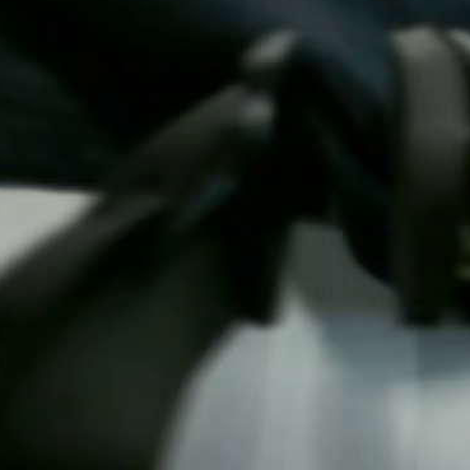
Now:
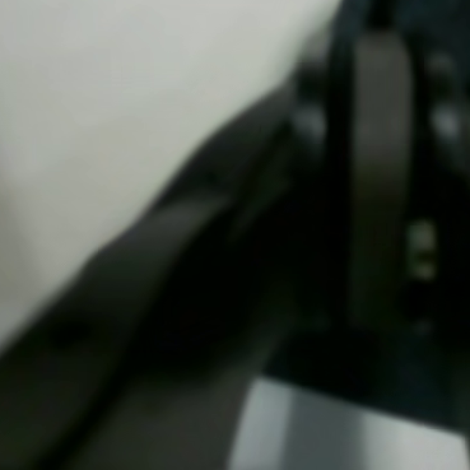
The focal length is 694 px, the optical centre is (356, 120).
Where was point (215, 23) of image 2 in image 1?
out of view
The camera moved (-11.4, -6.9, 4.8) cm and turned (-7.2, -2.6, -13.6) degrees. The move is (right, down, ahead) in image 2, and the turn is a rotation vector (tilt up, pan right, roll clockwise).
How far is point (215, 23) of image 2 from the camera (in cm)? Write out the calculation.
Same point in image 1: out of view, so can't triangulate
Estimated depth ≈ 12.4 cm
